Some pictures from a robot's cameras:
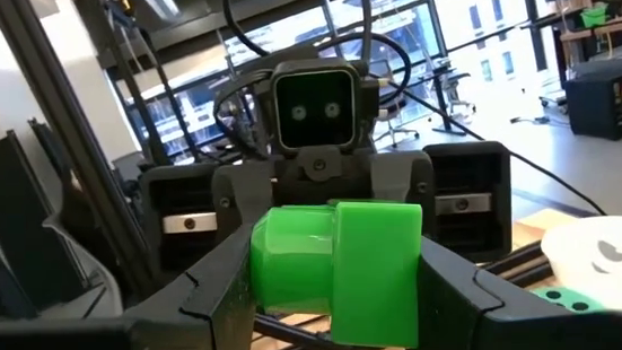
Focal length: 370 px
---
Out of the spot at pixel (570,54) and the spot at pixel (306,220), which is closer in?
spot at pixel (306,220)

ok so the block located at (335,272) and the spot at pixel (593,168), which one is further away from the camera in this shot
spot at pixel (593,168)

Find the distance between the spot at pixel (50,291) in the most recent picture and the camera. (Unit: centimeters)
305

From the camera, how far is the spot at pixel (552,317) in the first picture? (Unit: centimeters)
5

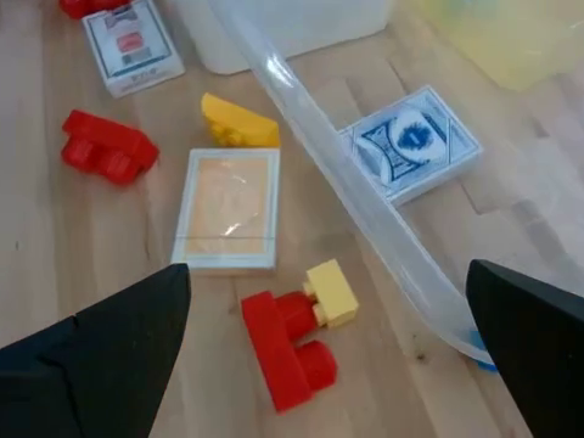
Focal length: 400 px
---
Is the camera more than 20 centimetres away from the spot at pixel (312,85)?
Yes.

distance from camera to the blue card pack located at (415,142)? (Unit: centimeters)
28

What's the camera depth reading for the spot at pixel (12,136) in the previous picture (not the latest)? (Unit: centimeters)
285

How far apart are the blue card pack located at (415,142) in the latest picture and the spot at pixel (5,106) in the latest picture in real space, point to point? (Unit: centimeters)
35

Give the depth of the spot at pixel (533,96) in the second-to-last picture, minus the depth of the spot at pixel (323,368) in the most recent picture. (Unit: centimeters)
413

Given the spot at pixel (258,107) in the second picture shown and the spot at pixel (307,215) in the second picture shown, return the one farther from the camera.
spot at pixel (258,107) in the second picture shown

